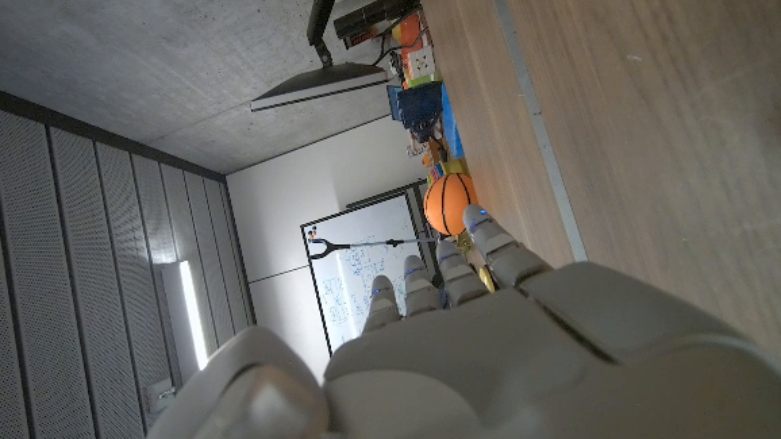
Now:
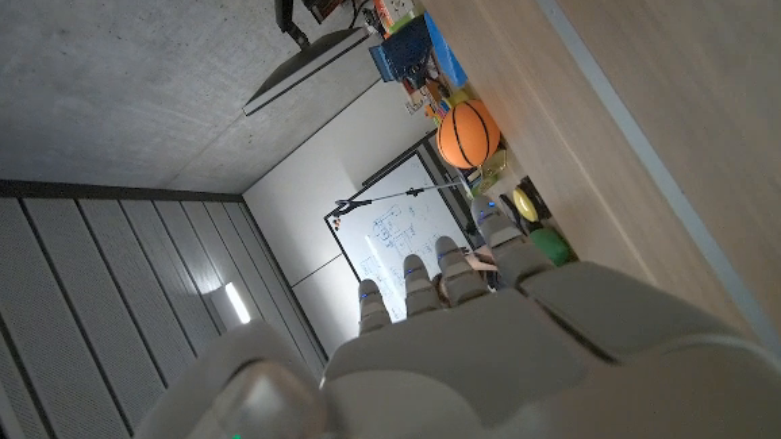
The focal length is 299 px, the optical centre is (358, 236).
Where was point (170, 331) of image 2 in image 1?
[107, 293]
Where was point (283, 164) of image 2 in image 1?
[275, 160]
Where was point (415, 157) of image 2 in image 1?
[403, 197]
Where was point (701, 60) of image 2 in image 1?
[648, 246]
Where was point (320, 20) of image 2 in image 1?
[349, 46]
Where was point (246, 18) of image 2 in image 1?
[279, 17]
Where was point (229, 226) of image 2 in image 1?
[202, 203]
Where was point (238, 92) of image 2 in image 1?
[251, 80]
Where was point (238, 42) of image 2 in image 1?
[265, 35]
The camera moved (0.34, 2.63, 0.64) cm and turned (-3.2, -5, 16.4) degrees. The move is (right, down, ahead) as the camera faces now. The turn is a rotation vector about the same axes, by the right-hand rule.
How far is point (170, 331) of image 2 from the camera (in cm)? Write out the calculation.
Match in image 1: (107, 293)
Lens distortion: small
Corrected for the turn = (107, 293) rotated by (3.2, 5, -16.4) degrees = (173, 333)
Shift in x = 173 - 170 = 3 px, too small to triangulate
Depth by eye ≈ 153.1 cm
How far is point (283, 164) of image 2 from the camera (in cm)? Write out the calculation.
Match in image 1: (275, 160)
Lens distortion: small
Corrected for the turn = (275, 160) rotated by (3.2, 5, -16.4) degrees = (281, 167)
Shift in y = 167 - 164 = 3 px, too small to triangulate
Depth by eye ≈ 252.1 cm
